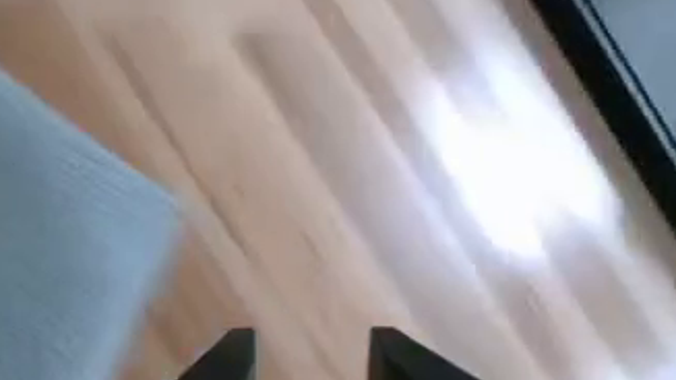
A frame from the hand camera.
[request] Is the surface at x=315, y=36 nearer the camera than the surface at x=98, y=127, or is it the reverse?
[reply] The surface at x=98, y=127
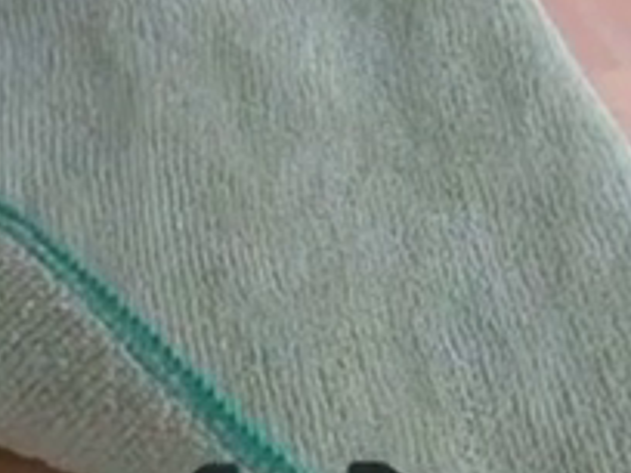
[request] Is the surface at x=545, y=35 nearer the camera than the surface at x=47, y=279, or is it the reverse?
[reply] The surface at x=47, y=279
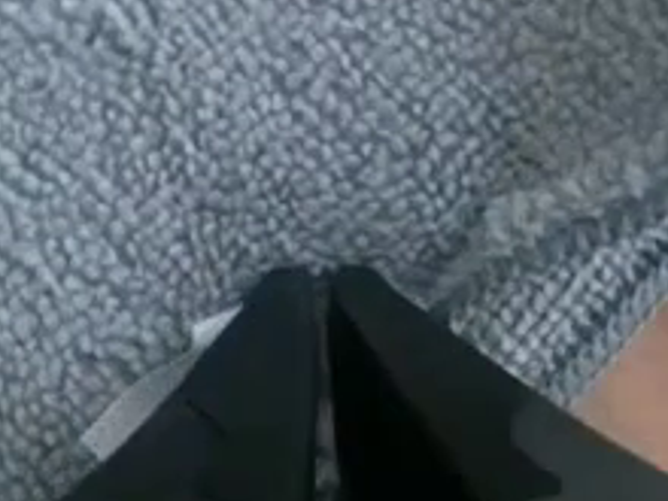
[request] Is the surface at x=414, y=417 nearer the camera than the surface at x=207, y=286, or is it the reverse?
[reply] The surface at x=414, y=417
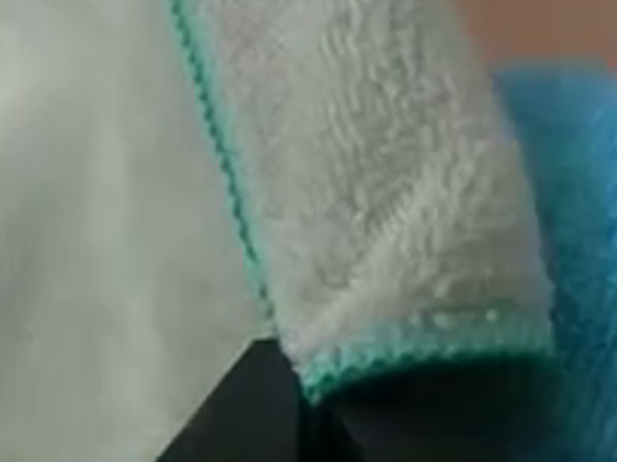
[request] Is the surface at x=50, y=460 nearer the camera than the surface at x=615, y=44, or is it the reverse?
[reply] The surface at x=50, y=460
